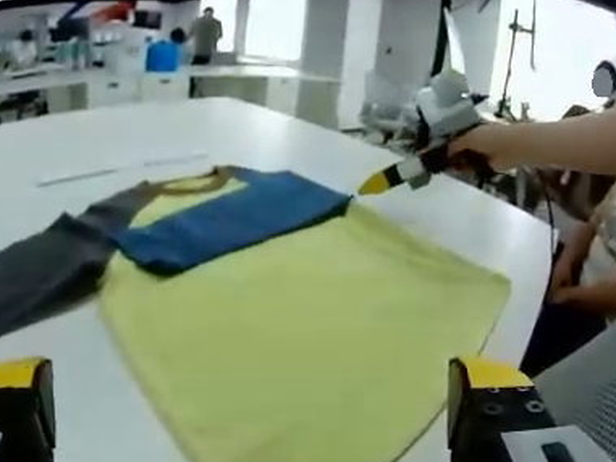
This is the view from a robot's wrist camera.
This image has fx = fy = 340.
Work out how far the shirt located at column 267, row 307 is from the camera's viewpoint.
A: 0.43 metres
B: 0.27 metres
B
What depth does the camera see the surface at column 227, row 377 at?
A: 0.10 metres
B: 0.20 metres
B
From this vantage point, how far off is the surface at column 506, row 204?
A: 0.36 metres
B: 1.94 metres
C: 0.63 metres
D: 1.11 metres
C
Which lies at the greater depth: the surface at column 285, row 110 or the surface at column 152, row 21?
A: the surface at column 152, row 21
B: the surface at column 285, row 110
A
